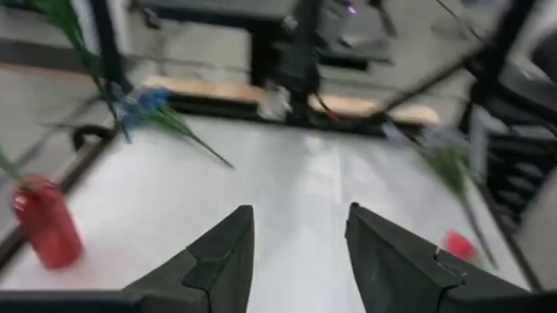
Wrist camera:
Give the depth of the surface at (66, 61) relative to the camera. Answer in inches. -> approx. 114.0 in
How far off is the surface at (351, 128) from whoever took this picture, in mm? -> approx. 771 mm
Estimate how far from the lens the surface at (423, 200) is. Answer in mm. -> approx. 623 mm
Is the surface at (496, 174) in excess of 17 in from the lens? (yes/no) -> yes
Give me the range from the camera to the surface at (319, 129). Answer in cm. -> approx. 77.8 cm
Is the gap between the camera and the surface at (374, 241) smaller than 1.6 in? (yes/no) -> no
